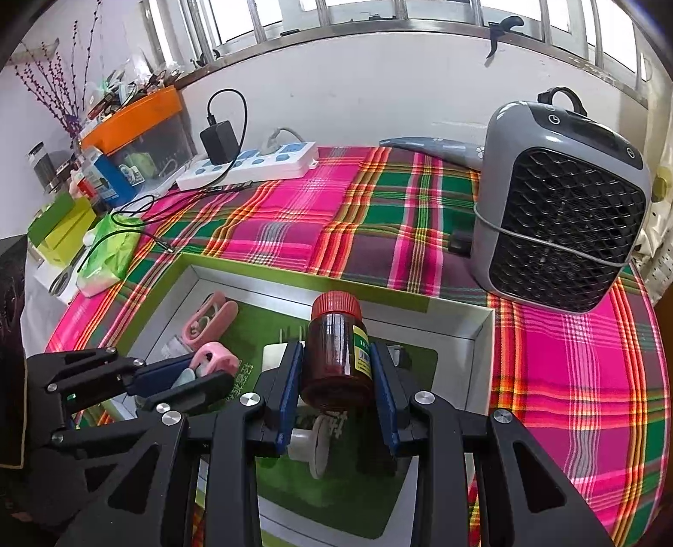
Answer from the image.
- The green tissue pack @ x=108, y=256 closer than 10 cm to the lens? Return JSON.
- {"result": false}
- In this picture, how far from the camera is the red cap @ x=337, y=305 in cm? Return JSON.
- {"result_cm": 13.0}
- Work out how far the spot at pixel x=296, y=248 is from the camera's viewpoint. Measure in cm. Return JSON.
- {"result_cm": 22.9}
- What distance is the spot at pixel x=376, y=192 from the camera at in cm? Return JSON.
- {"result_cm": 28.2}
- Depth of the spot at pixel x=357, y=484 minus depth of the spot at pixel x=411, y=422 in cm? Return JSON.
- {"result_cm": 3.3}
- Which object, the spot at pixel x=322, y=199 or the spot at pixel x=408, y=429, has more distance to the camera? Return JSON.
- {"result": "spot at pixel x=322, y=199"}
